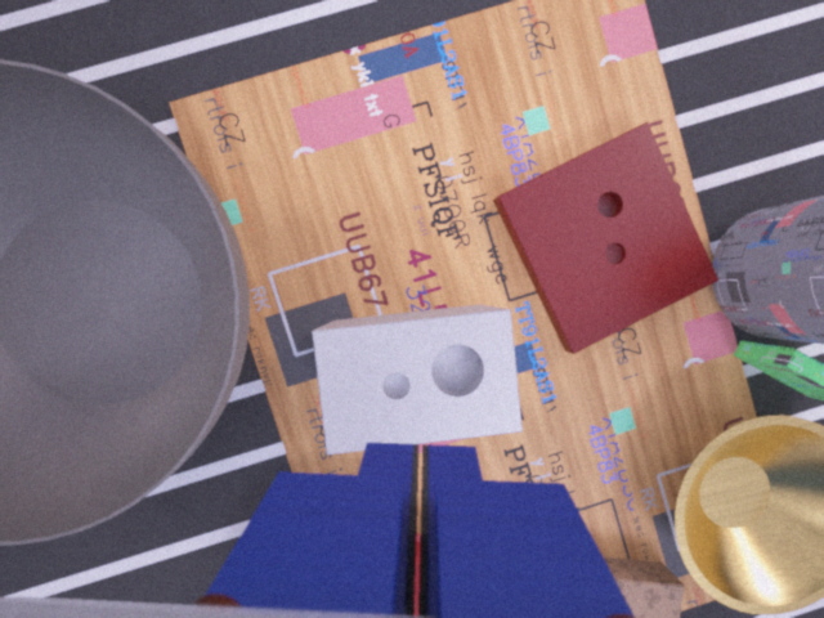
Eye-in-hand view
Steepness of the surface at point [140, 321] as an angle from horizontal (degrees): 0
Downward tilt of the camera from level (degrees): 87
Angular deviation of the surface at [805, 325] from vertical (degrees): 0
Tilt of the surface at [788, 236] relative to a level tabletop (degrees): 90
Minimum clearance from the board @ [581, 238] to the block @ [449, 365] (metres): 0.03
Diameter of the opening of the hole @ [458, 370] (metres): 0.02
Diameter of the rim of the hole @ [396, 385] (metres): 0.01
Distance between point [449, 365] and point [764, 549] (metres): 0.22
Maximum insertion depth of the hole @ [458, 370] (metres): 0.01
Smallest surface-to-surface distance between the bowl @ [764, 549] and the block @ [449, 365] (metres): 0.10
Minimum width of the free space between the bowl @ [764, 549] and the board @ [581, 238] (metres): 0.07
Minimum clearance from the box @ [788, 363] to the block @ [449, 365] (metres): 0.14
